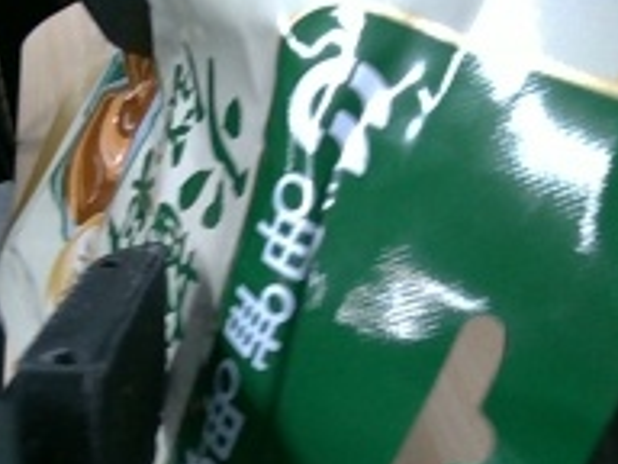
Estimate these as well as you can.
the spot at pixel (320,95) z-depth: 8.7 centimetres.
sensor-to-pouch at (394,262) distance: 8.2 centimetres.
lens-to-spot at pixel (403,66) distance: 8.2 centimetres.
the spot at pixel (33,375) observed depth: 6.8 centimetres.
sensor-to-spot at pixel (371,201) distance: 8.3 centimetres.
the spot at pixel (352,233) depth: 8.4 centimetres.
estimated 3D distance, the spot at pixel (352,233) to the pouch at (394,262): 0.6 centimetres.
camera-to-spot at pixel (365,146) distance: 8.4 centimetres.
